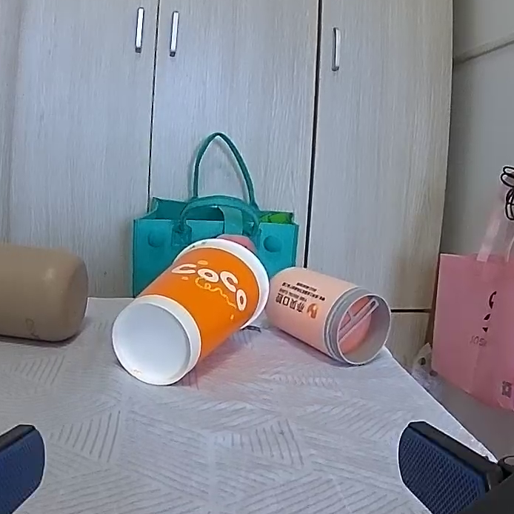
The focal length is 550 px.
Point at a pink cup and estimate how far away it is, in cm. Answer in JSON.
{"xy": [328, 312], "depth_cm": 41.0}
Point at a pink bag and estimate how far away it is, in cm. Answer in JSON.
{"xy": [491, 329], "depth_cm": 89.9}
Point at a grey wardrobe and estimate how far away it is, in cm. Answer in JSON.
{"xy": [228, 48], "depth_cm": 105.9}
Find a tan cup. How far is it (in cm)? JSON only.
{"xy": [17, 290], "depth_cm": 39.6}
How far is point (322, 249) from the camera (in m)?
1.202
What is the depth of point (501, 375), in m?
0.856
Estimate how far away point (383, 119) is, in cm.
114.7
